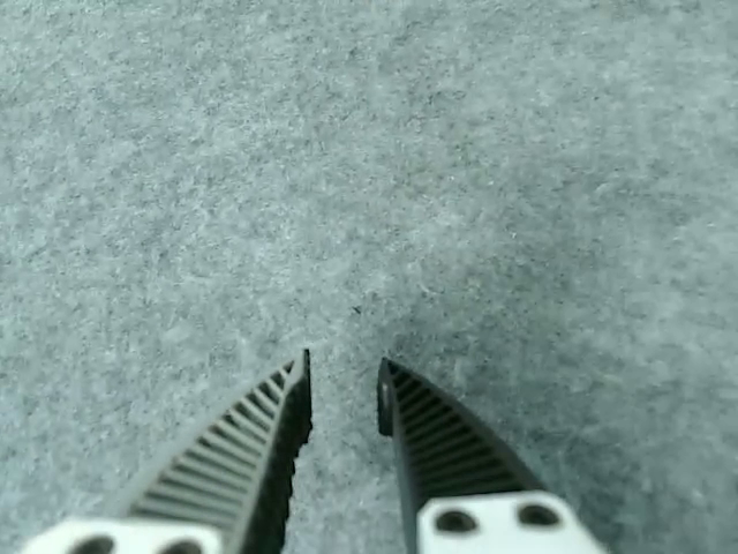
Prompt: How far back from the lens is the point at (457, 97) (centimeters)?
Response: about 20.0 cm

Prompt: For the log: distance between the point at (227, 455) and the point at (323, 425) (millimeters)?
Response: about 75 mm

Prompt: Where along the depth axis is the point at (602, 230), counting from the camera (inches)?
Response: about 6.8 in

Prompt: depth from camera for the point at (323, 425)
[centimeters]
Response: about 16.3 cm

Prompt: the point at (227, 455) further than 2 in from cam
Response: yes

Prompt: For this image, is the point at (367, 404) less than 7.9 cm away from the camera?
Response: no

